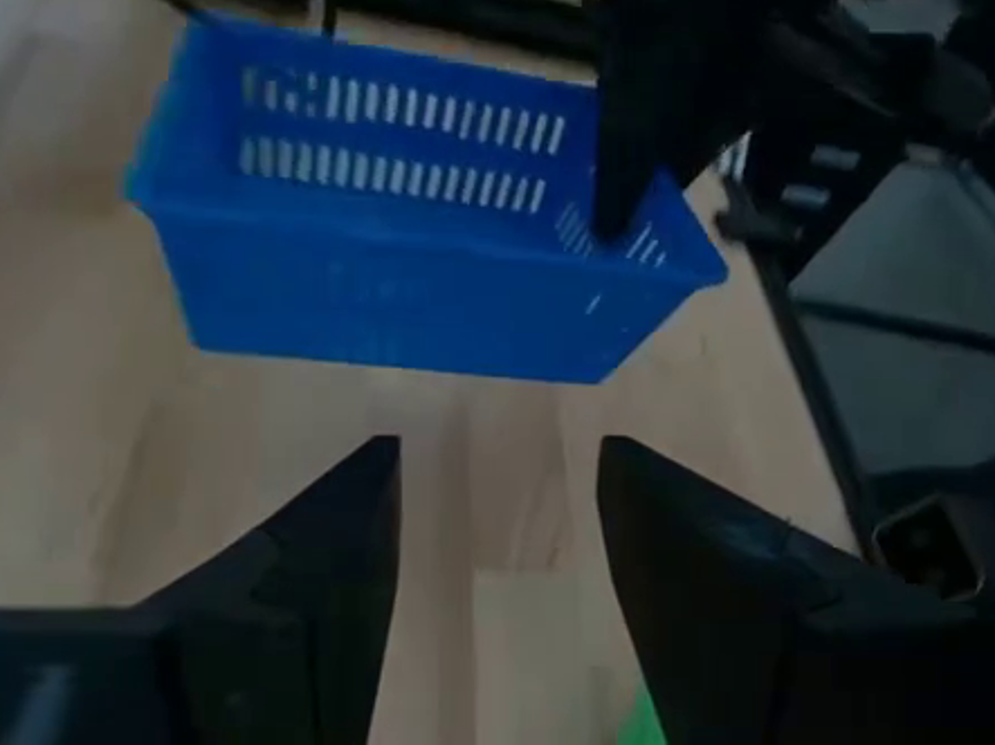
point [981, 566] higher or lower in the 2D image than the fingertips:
Lower.
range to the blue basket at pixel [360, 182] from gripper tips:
17.9 cm.
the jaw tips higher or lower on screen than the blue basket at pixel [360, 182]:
Lower.
